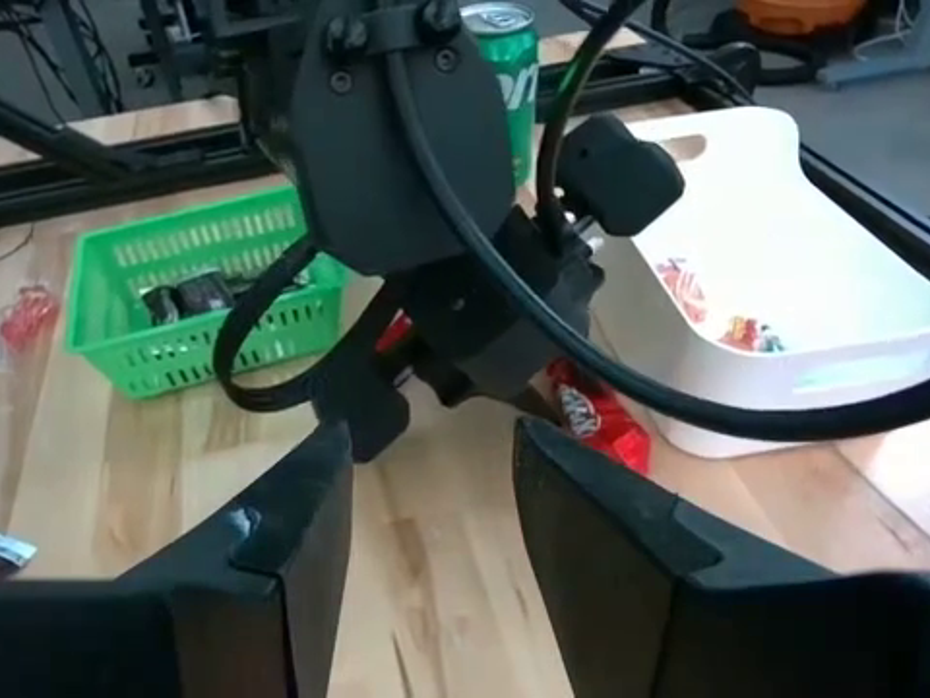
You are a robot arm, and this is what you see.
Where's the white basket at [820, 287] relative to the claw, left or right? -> right
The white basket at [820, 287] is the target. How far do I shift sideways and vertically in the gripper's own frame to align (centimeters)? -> 23.3 right, then 3.9 down
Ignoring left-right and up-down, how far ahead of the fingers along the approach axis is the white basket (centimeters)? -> 24.5
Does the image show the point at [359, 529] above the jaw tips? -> no
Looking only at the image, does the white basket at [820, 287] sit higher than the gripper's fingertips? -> yes
